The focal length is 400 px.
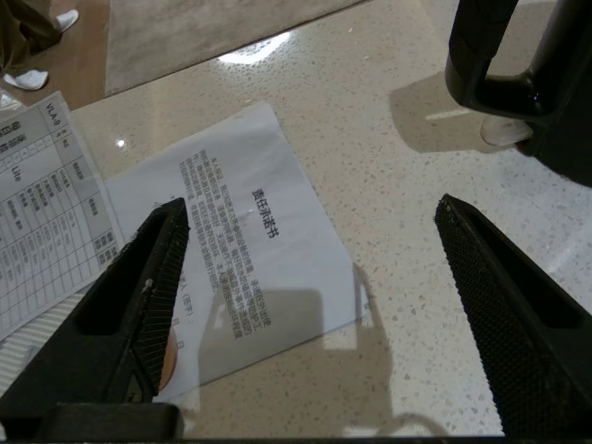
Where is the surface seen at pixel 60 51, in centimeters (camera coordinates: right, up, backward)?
(-125.4, 90.9, -207.0)

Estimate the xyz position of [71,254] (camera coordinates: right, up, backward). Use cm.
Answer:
(-20.3, -2.9, -35.1)

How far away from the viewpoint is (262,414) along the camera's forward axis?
0.262 meters

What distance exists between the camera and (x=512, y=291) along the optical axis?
0.289ft

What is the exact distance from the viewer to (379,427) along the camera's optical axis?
9.55 inches

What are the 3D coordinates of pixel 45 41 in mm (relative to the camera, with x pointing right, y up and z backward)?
(-1332, 962, -2059)

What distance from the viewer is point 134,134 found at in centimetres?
39.7

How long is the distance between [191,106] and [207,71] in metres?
0.045

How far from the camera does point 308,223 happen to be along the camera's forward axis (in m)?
0.310

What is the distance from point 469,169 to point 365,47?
0.150 meters

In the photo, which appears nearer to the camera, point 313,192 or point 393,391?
point 393,391

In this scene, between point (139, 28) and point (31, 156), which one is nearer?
point (31, 156)

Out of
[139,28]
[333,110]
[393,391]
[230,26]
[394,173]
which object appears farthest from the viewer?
[139,28]

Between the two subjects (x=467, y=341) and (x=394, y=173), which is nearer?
(x=467, y=341)

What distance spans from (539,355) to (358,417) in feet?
0.643

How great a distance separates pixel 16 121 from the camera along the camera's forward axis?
39.7 centimetres

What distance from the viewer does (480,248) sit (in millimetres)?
102

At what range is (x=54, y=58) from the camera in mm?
2056

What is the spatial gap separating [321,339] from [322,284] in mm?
38

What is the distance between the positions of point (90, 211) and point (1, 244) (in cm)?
9.8

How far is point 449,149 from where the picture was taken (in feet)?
1.019

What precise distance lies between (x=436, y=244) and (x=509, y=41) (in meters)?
0.190

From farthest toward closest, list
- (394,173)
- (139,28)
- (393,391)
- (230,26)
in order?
(139,28) > (230,26) > (394,173) > (393,391)
